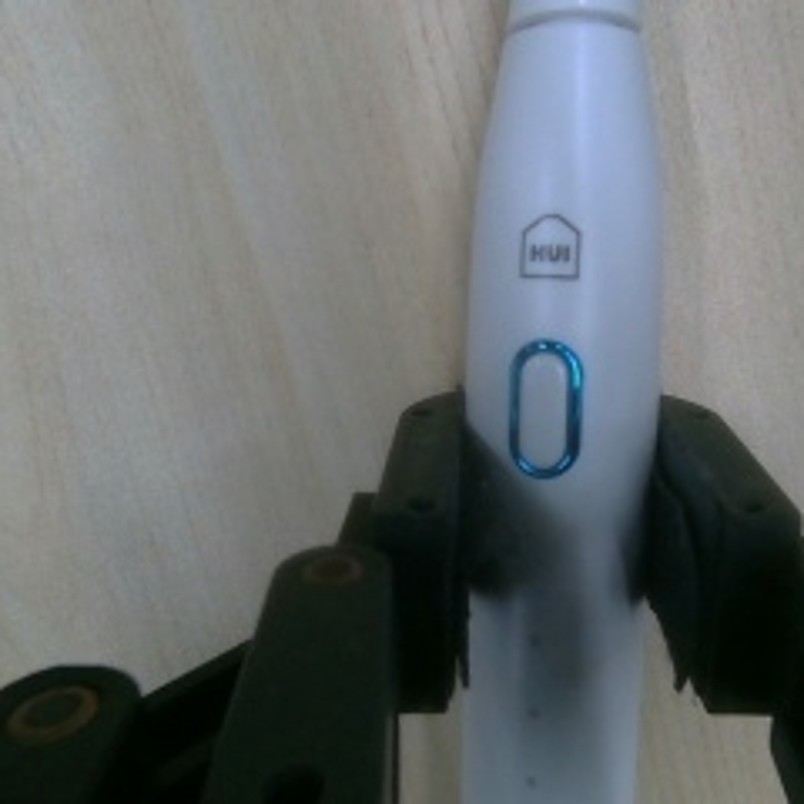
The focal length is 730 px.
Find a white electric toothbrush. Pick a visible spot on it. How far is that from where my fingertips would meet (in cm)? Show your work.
Where the fingertips would meet: at (542, 444), depth ≈ 11.2 cm
White electric toothbrush: at (557, 336), depth ≈ 8.1 cm
Ahead = object depth - fingertip depth = 8.1 - 11.2 = -3.1 cm
Right of the fingertips ≈ -0.1 cm
Down from the fingertips ≈ -1.4 cm
Total distance = √(ahead² + right² + down²) = √((-3.1)² + (-0.1)² + (-1.4)²) = 3.4 cm
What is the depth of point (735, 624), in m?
0.07
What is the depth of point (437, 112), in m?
0.10
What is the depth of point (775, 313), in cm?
10.9
